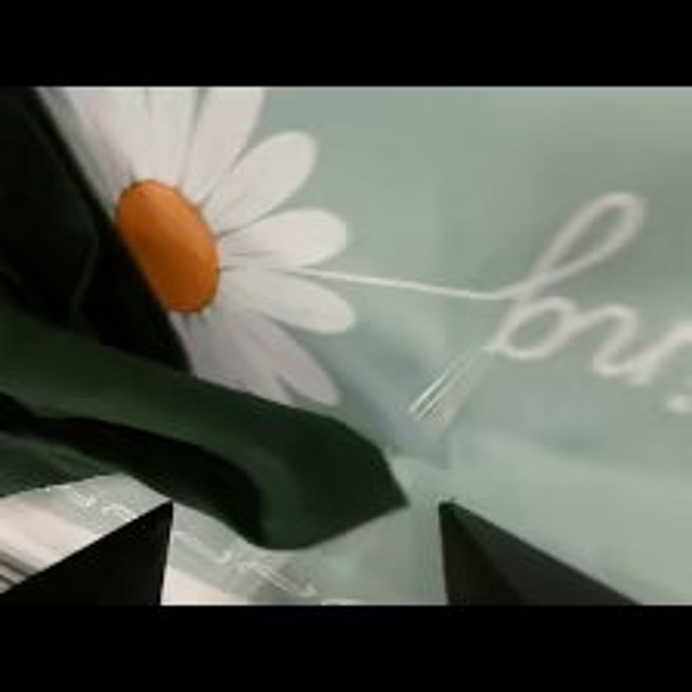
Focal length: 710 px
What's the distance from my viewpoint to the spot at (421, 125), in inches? Somewhere near 6.0in.
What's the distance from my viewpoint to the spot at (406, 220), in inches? Somewhere near 6.6in.
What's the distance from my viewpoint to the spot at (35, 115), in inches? Somewhere near 8.4in.
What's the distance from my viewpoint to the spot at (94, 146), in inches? Somewhere near 8.3in.
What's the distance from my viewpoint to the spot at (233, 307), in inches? Somewhere near 8.5in.
